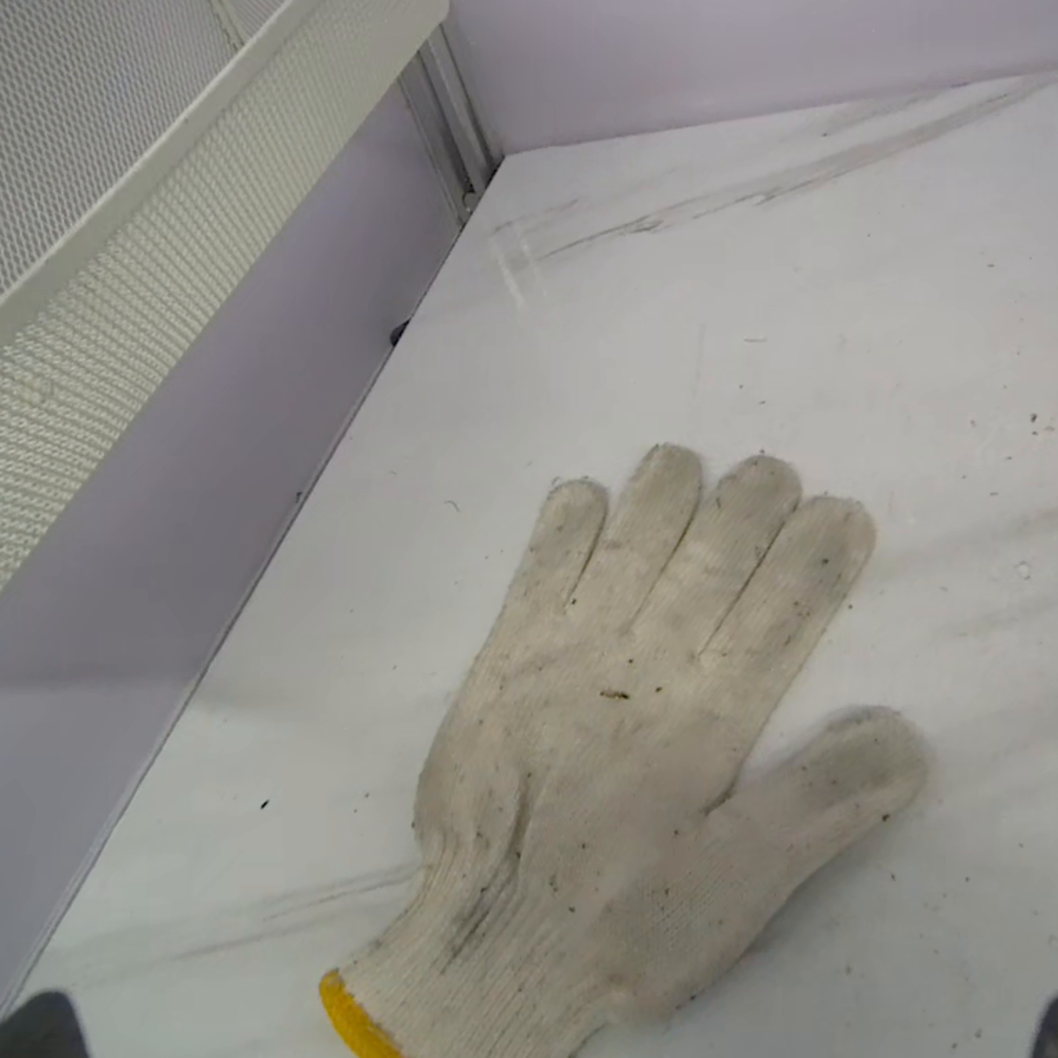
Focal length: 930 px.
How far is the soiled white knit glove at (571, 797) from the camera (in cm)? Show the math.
True span: about 21.7 cm
Endpoints: (333, 1023), (867, 518)
Span in the image = sqrt((867 - 333)^2 + (1023 - 518)^2) = 735 px
Distance from the camera = focal length * true span / span in the image = 930 * 21.7 / 735 = 27.5 cm
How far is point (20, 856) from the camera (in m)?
0.340
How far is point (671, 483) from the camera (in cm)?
34.8
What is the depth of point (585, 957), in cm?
24.8
